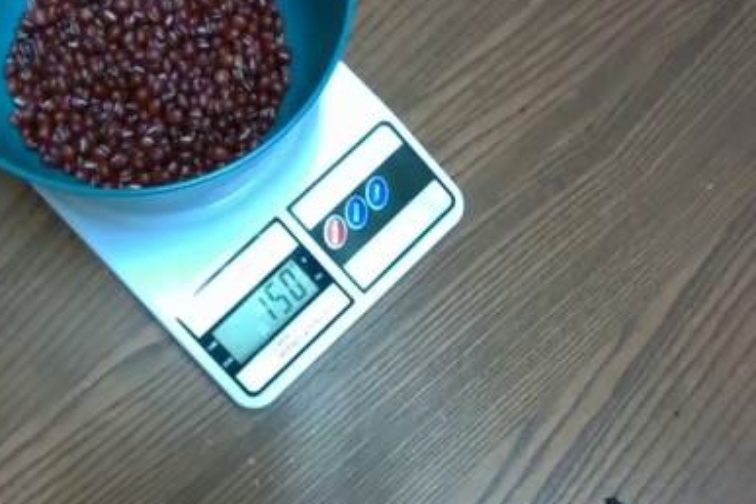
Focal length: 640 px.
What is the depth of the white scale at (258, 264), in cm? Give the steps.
True span ≈ 15.0 cm
Edges: (145, 303), (370, 92)
Apparent span = √((370 - 145)² + (303 - 92)²) = 308 px
Depth = focal length × true span / apparent span = 640 × 15.0 / 308 = 31.2 cm
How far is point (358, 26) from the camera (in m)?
0.34
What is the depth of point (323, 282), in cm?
30.4
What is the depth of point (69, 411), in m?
0.30
